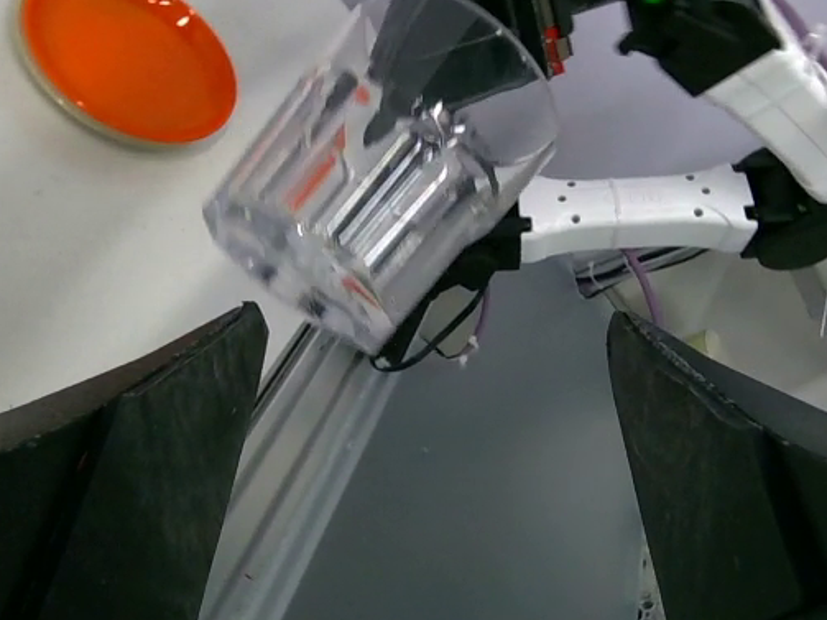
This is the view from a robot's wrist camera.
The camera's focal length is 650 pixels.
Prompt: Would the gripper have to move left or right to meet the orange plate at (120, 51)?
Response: Hmm, left.

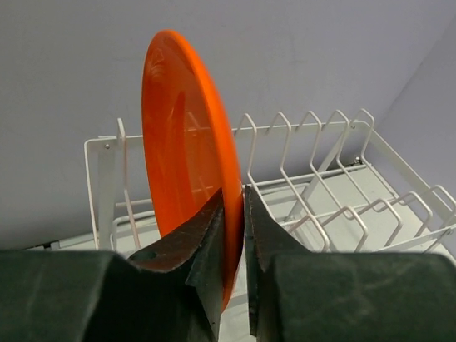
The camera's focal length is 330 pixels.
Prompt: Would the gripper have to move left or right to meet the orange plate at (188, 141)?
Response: Hmm, left.

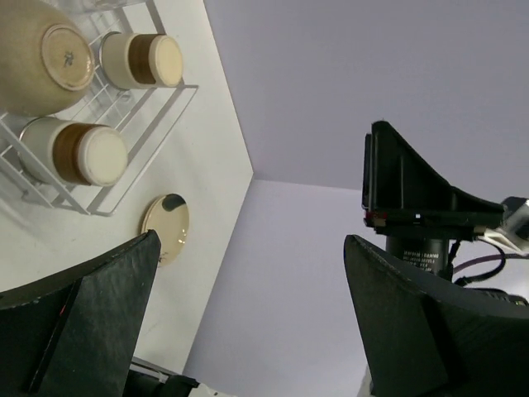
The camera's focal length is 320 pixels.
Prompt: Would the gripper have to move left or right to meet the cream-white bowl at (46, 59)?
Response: Hmm, left.

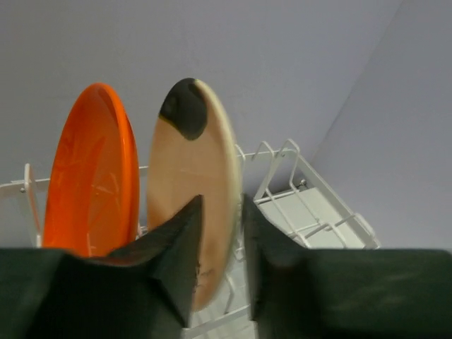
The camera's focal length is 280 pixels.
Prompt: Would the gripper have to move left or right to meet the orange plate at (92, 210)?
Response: Hmm, left.

